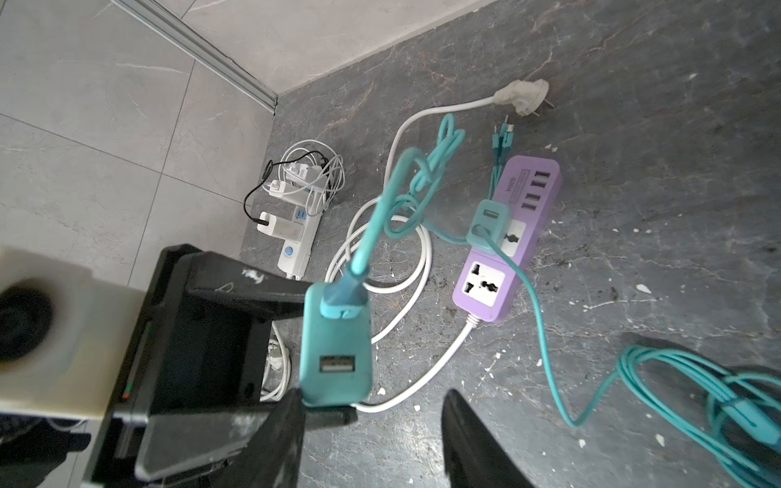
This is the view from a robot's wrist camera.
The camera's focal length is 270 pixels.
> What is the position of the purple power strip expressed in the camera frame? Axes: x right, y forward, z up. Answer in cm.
[15.5, 26.9, 5.5]
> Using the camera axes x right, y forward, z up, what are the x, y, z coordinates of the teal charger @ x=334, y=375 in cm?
[-1.4, 9.8, -4.4]
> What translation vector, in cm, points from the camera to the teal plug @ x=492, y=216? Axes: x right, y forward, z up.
[10.4, 24.0, 2.2]
